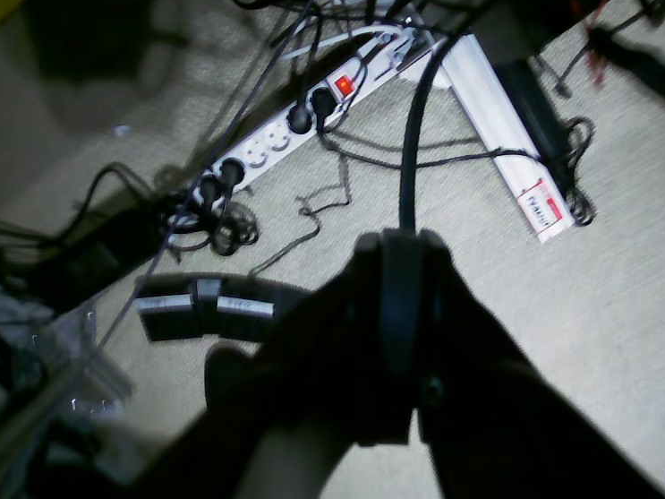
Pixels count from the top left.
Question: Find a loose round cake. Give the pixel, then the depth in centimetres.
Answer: I can't tell, because I don't see any loose round cake.

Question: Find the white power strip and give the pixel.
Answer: (265, 147)

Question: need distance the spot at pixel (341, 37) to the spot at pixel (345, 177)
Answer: 20.2 centimeters

